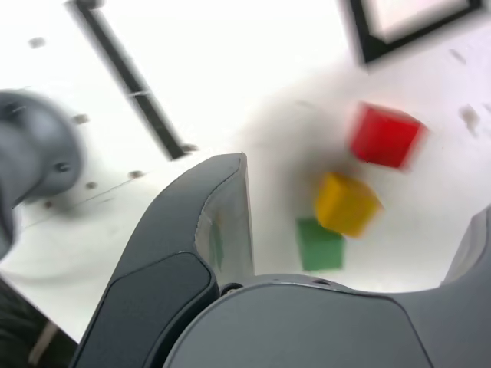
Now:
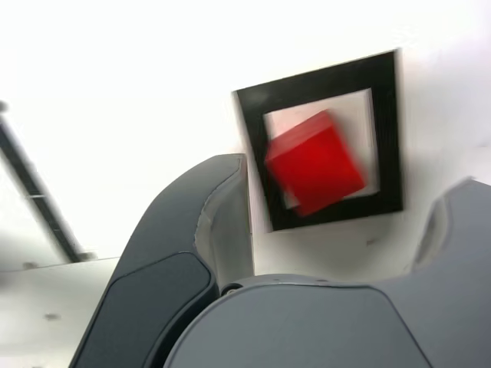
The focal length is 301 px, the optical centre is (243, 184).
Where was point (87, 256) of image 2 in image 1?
[189, 148]
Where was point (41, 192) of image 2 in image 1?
[141, 89]
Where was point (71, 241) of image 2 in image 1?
[174, 136]
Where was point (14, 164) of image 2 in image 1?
[115, 63]
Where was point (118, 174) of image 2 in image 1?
[216, 46]
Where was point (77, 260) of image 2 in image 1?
[179, 154]
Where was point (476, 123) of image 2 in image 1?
out of view
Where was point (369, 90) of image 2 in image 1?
out of view
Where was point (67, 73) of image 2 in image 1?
out of view
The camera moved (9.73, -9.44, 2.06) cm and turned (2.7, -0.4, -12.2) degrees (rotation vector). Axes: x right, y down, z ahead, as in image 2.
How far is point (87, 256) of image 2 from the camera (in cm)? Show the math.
Match in image 1: (189, 148)
Lens distortion: small
Without the rotation = (189, 148) rotated by (-2.7, 0.4, 12.2) degrees = (199, 152)
Disparity in x = 199 - 87 = 112 px
Pixels from centre = 199 - 243 = -44 px
Depth = (focal length × move right - pixels from centre × move ahead) / disparity = (301 × 9.73 - (-44) × 2.06) / 112 = (2928.73 - (-90.64)) / 112 = 3019.37 / 112 = 27.0 cm
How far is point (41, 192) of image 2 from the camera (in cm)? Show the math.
Match in image 1: (141, 89)
Lens distortion: small
Without the rotation = (141, 89) rotated by (-2.7, 0.4, 12.2) degrees = (165, 86)
Disparity in x = 165 - 41 = 124 px
Pixels from centre = 165 - 243 = -78 px
Depth = (focal length × move right - pixels from centre × move ahead) / disparity = (301 × 9.73 - (-78) × 2.06) / 124 = (2928.73 - (-160.68)) / 124 = 3089.41 / 124 = 24.9 cm
